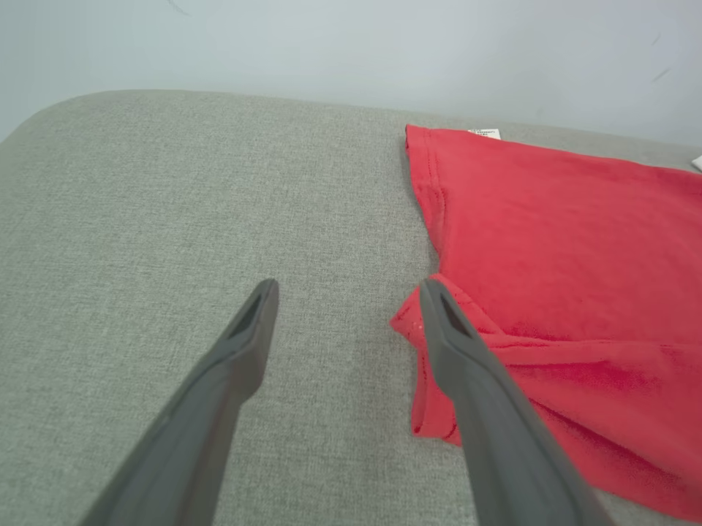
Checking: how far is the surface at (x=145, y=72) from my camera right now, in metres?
About 0.427m
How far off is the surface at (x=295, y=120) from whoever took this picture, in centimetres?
About 27.1cm
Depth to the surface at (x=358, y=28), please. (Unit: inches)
About 14.7in
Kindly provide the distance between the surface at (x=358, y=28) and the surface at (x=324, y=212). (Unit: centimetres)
About 27.5cm
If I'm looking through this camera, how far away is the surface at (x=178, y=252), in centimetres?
About 19.2cm
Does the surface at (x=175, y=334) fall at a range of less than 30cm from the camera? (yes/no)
Yes
